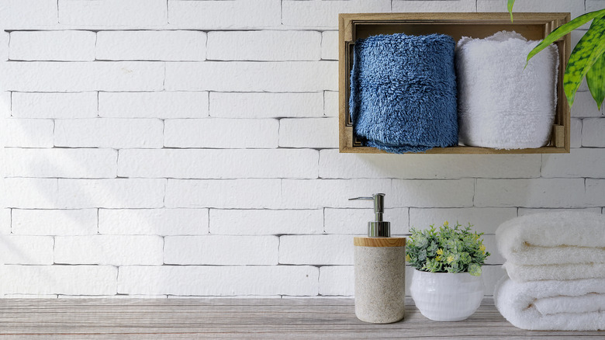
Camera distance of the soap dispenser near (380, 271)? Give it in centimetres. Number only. 86
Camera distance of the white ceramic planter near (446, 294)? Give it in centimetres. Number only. 86
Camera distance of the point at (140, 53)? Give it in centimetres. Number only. 101
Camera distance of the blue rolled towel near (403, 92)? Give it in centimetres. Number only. 87
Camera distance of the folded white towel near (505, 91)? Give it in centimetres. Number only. 87
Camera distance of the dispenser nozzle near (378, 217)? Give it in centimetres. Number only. 91
